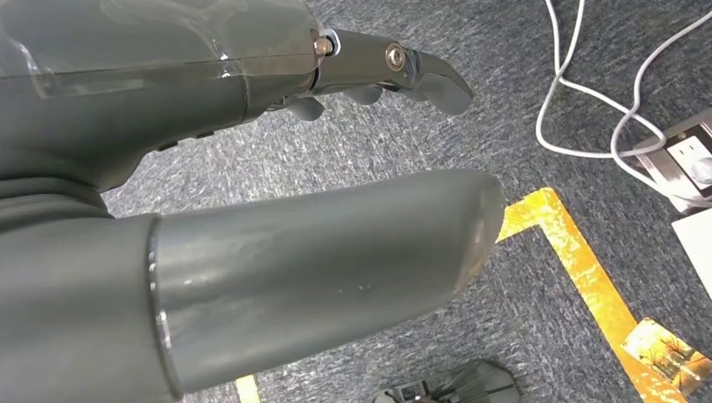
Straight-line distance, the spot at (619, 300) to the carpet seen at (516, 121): 294 millimetres.
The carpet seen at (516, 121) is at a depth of 598 millimetres.
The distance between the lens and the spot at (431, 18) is 693 millimetres.
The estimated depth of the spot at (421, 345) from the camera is 596 millimetres.
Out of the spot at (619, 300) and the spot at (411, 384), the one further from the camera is the spot at (411, 384).
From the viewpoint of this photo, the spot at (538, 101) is 590 millimetres away.
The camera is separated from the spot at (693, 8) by 527 millimetres.
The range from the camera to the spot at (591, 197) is 536 millimetres.
